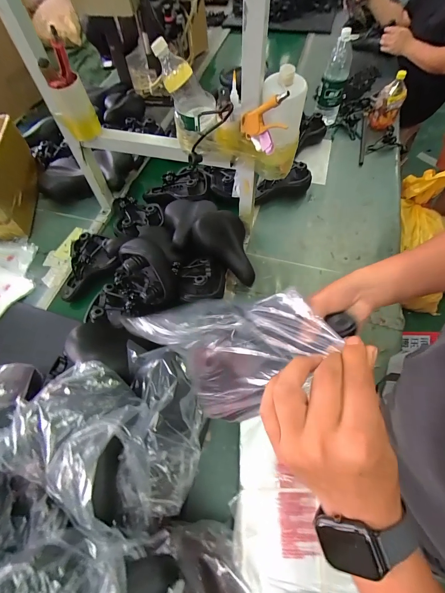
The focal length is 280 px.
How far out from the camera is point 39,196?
107.4cm

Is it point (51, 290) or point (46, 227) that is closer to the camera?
point (51, 290)

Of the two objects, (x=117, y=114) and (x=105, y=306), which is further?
(x=117, y=114)

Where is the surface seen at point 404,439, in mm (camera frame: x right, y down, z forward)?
(235, 184, 365)

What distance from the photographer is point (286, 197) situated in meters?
1.029

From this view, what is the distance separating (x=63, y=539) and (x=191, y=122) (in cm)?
79.8

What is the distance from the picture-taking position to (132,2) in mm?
1067

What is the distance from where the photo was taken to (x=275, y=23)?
1.621 m

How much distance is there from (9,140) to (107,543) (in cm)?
121.1

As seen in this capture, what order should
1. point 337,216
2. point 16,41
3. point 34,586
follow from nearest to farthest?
point 34,586
point 16,41
point 337,216

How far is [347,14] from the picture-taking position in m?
1.406

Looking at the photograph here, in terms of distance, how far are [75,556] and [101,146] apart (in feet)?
2.972

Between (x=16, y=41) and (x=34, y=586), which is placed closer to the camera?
(x=34, y=586)

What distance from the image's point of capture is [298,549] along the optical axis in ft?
1.734

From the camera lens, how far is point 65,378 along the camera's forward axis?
526 millimetres

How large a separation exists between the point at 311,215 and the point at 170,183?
51.4 cm

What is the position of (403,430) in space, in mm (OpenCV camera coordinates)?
(236, 175, 370)

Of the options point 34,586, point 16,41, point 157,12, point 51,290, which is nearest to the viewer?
point 34,586

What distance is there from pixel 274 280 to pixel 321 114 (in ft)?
2.564

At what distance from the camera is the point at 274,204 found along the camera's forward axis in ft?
3.365

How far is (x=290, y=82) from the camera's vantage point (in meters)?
0.567

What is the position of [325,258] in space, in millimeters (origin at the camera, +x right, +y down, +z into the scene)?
(332, -122, 917)

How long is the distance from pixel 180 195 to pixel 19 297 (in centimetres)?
61.8
